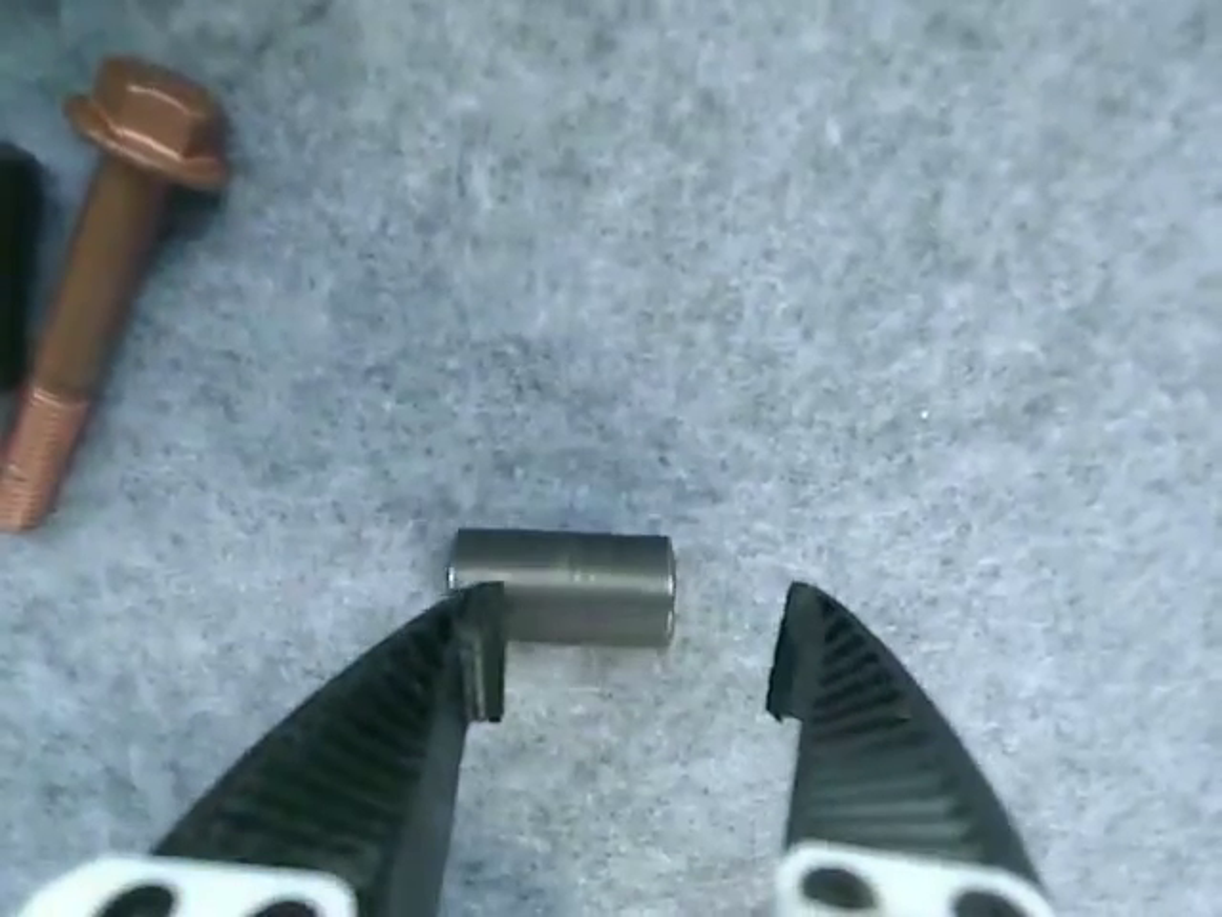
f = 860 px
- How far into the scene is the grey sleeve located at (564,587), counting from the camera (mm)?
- The grey sleeve located at (564,587) sits 133 millimeters from the camera.
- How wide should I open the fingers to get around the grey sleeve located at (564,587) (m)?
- The width of the grey sleeve located at (564,587) is 0.018 meters.
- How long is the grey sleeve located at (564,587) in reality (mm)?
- The actual length of the grey sleeve located at (564,587) is close to 36 millimeters.
